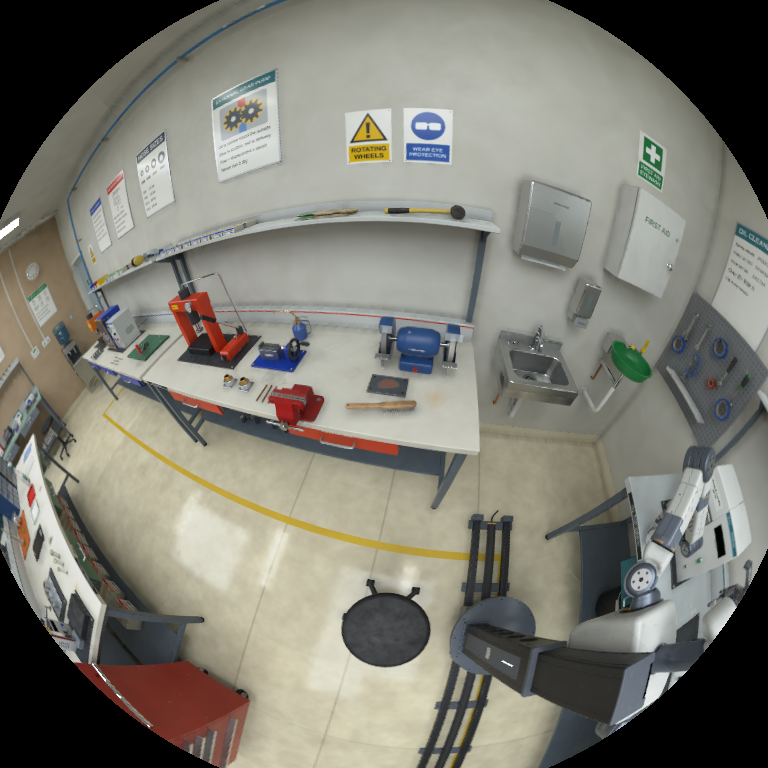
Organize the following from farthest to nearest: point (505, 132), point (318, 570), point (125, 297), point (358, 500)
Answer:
point (125, 297) > point (358, 500) > point (318, 570) > point (505, 132)

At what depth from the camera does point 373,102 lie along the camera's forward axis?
0.566m

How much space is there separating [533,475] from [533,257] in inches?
58.69

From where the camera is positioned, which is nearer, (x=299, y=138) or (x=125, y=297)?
(x=299, y=138)

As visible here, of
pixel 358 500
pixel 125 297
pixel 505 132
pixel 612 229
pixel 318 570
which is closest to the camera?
pixel 505 132

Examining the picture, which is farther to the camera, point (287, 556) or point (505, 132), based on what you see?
point (287, 556)

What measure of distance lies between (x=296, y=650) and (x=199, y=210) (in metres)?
2.656

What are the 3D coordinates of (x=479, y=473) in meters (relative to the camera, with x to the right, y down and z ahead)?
(0.676, 0.633, 1.618)

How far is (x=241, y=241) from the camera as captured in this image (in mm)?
1138

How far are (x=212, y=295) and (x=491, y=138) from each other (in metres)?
1.911

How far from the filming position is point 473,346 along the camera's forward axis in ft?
4.464

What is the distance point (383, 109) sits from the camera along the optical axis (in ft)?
1.928

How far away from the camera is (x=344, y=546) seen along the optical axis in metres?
1.289

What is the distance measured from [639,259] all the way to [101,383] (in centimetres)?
633.0

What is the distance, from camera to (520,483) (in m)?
1.530

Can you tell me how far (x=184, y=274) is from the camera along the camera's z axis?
1.305m

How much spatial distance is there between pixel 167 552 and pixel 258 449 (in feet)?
3.886

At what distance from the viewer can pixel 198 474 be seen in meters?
1.560

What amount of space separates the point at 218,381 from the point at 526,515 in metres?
2.038

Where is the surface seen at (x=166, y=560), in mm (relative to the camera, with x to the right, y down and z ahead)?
(-1587, 1288, 1008)

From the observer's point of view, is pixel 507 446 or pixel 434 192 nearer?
pixel 434 192

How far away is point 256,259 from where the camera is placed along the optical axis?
1.216 meters

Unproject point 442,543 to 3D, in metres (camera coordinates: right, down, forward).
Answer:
(0.355, 0.969, 1.290)
